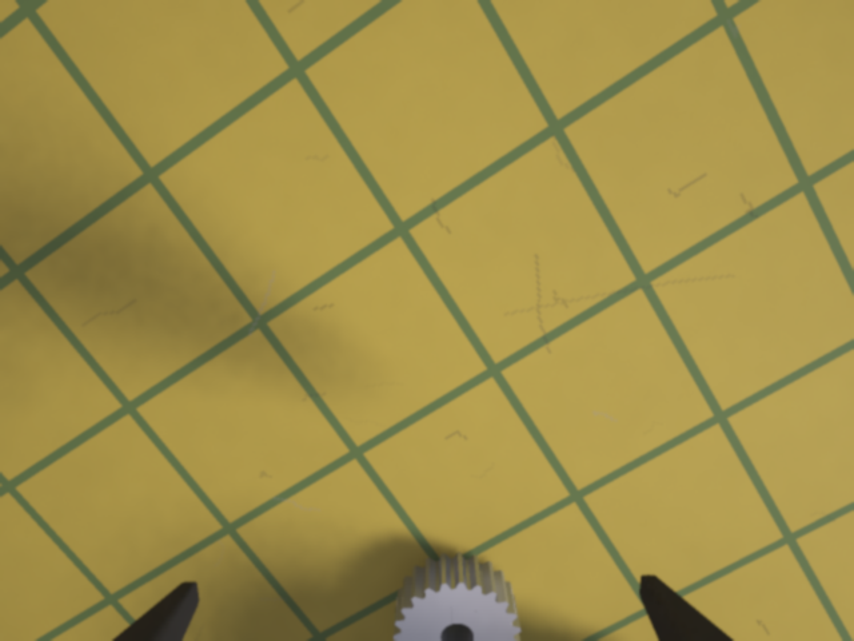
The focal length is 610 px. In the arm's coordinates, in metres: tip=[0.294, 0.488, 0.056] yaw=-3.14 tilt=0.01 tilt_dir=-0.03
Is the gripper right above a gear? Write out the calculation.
Gear: at (457, 601)
Spot straight below the gripper: (423, 464)
Error right in the image ≈ 0.009 m
Error up in the image ≈ -0.035 m
Image right, in the arm's axes = (cos(yaw), sin(yaw)) = (cos(-3.14), sin(-3.14)) = (-1.000, -0.002)
Image up, in the arm's axes = (-sin(yaw), cos(yaw)) = (0.002, -1.000)
Move = error right × image right + error up × image up = 0.009 × (-1.000, -0.002) + (-0.035) × (0.002, -1.000) = (-0.009, 0.035) m
Target = tip + move = (0.294, 0.488) + (-0.009, 0.035) = (0.285, 0.523) m
Length of the move = √((-0.009)² + 0.035²) = 0.036 m
Lined up (within 0.02 m)? 0.036 ≥ 0.02, so no
